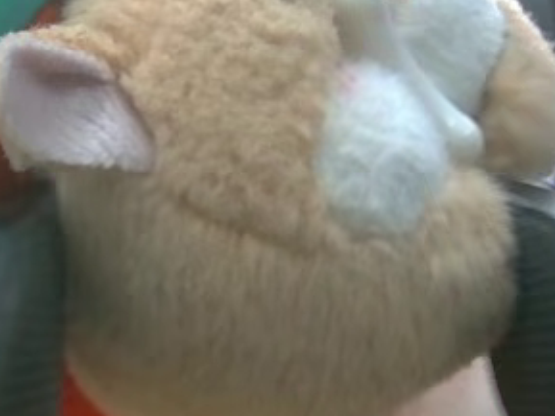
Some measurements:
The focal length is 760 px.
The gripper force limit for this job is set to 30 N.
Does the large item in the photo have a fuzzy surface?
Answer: Yes, the large item has a fuzzy surface.
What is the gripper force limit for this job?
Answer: 30 N
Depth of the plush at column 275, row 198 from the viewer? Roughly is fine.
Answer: Approx. 80 millimeters.
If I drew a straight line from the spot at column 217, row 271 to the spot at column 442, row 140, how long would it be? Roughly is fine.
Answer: Approx. 31 millimeters.
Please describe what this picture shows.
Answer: The picture shows a blurry close-up of a fuzzy tan object resembling a plush toy, with white patches and an ear-like flap with a pale inner surface.
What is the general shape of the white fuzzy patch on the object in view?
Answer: Rounded, roughly oval
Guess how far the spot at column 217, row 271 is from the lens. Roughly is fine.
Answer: Approx. 80 millimeters.
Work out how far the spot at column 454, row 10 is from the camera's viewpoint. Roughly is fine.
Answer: Approx. 97 millimeters.
